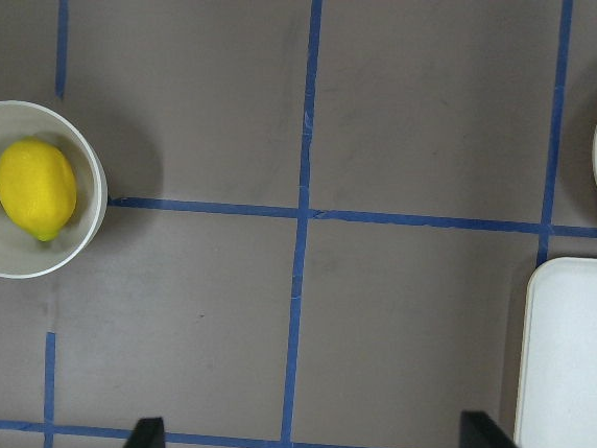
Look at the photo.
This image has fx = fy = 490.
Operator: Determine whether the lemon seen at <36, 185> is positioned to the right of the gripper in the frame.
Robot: No.
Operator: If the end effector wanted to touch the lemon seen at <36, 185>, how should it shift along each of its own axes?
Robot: Left: 22.1 centimeters; up: 8.5 centimeters; forward: 27.5 centimeters.
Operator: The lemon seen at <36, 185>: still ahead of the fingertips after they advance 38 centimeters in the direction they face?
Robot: No.
